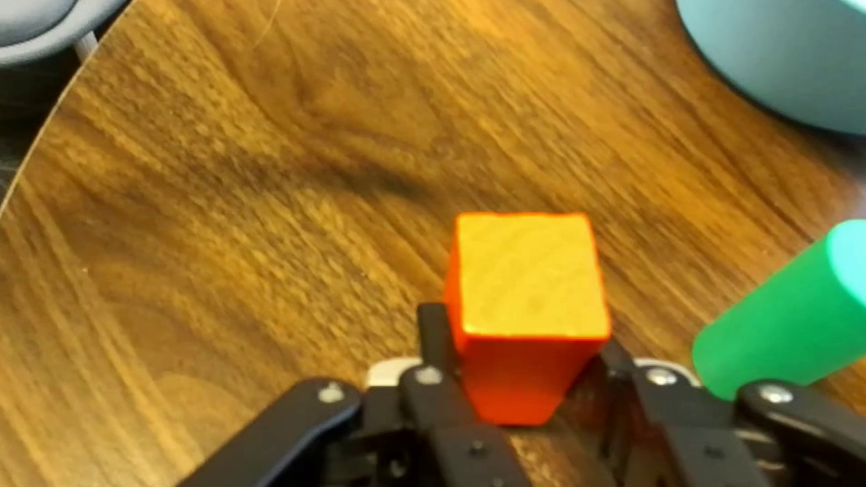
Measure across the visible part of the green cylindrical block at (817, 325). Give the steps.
Physical span: about 2.9 cm
Edge pixels: (786, 265), (840, 367)
Apparent span = sqrt((840 - 786)^2 + (367 - 265)^2) = 115 px
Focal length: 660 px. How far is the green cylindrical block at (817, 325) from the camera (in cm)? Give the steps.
Depth = focal length * physical span / apparent span = 660 * 2.9 / 115 = 16.6 cm
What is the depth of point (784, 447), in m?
0.113
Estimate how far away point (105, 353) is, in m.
0.179
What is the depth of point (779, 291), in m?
0.176
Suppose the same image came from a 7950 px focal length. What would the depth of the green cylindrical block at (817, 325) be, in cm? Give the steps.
Depth = focal length * physical span / apparent span = 7950 * 2.9 / 115 = 200.5 cm
